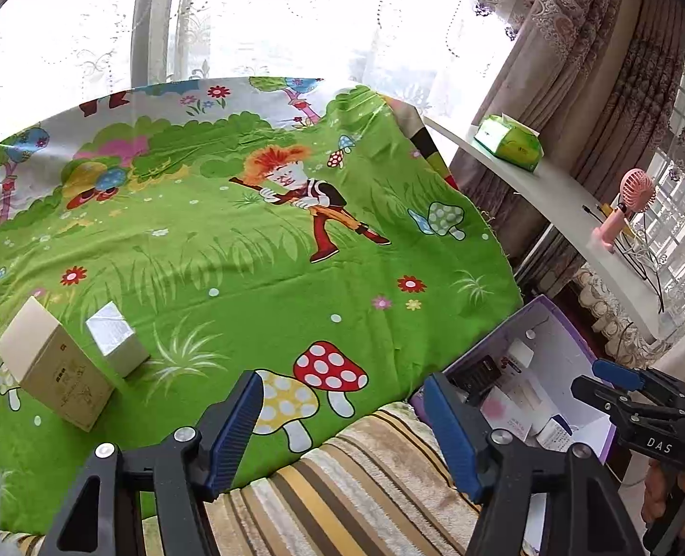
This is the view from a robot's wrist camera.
Q1. how far is it the surface at (518, 243) to the surface at (97, 232)
Measure in cm. Answer in JSON.
A1. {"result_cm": 141}

Q2. how far is it the surface at (568, 258) to the surface at (155, 340)
Measure in cm. Answer in JSON.
A2. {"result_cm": 160}

Q3. how far is it the surface at (250, 82) to the surface at (182, 216)
Measure in cm. Answer in JSON.
A3. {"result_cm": 36}

Q4. For this image, determine the depth of the surface at (518, 243). Measure in cm. Answer in JSON.
A4. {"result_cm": 116}

Q5. How far is the surface at (250, 82) beyond the surface at (155, 340) as seen from the camera? Measure in cm. Answer in JSON.
A5. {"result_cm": 27}

Q6. i need the depth for the surface at (97, 232)
Measure in cm. Answer in JSON.
A6. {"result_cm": 29}

Q7. depth of the surface at (182, 216)
Measure in cm. Answer in JSON.
A7. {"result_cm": 34}

